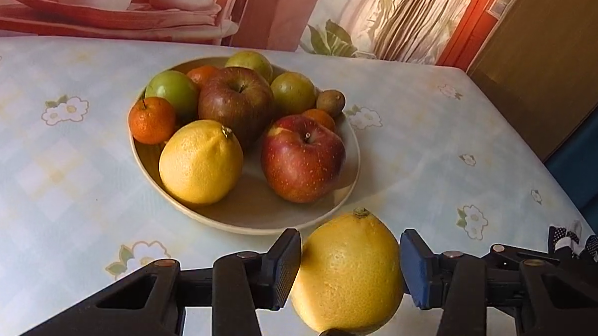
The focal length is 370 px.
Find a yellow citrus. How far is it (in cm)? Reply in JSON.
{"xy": [201, 159], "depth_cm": 21.6}
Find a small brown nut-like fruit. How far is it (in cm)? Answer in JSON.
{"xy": [329, 101], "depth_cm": 33.6}
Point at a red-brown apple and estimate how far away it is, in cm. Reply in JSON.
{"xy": [301, 155], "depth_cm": 25.5}
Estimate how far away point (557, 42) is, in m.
0.676
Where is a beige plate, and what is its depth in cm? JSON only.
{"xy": [251, 209], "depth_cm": 26.8}
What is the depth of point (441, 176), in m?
0.395
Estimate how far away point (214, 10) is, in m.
0.474
